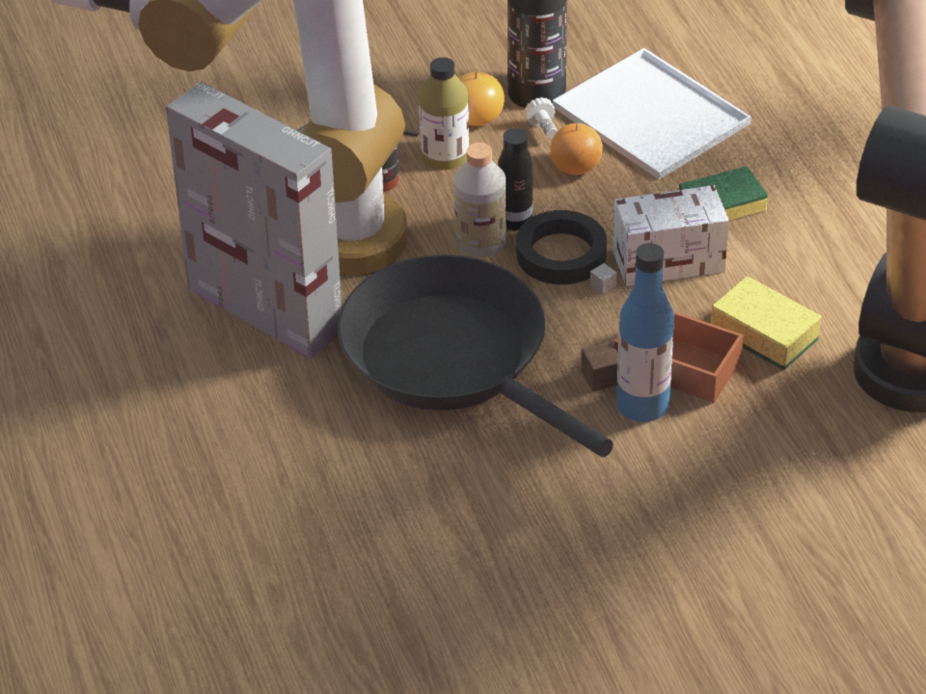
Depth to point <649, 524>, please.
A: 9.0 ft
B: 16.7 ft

A

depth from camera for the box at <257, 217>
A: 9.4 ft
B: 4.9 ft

A

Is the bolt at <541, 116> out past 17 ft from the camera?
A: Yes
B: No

B

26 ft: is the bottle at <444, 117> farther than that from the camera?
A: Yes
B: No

B

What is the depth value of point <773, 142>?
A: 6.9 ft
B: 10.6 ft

B

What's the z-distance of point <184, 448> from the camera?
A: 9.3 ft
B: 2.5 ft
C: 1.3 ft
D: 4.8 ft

A

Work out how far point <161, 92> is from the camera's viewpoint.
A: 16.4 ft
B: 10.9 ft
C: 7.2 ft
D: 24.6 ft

B

